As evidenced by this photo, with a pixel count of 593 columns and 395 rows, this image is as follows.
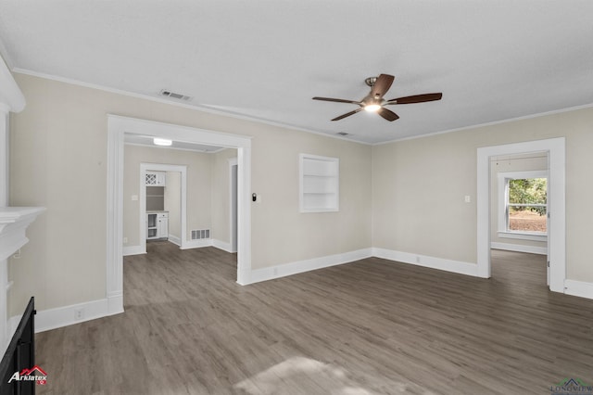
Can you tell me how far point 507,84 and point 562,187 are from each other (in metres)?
2.04

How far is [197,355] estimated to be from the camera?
2.47 meters

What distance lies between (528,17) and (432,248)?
4.36 meters

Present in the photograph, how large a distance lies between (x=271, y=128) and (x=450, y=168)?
3.44 meters

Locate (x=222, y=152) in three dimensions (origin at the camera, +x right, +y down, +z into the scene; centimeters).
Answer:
(-189, -115, 724)

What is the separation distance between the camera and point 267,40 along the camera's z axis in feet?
7.47

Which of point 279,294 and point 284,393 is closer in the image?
point 284,393

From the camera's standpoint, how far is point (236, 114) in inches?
169

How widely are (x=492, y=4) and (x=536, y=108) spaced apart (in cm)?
301

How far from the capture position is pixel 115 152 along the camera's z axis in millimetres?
3285

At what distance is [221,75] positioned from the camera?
9.68ft

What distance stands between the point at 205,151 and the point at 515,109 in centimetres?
662

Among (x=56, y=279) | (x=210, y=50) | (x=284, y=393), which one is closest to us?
(x=284, y=393)

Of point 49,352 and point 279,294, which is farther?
point 279,294

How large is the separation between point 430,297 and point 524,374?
5.66 ft

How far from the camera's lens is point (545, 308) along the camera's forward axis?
138 inches

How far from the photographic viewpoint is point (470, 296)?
3947 millimetres

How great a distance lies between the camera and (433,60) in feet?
8.53

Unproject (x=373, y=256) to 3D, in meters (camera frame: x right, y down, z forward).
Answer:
(1.77, 1.35, 6.46)

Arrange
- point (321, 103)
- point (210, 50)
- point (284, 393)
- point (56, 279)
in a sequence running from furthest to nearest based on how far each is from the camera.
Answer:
point (321, 103), point (56, 279), point (210, 50), point (284, 393)

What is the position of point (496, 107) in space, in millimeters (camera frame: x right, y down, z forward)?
(2793, -1264, 3949)

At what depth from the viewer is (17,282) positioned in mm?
2705

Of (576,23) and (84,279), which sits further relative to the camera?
(84,279)
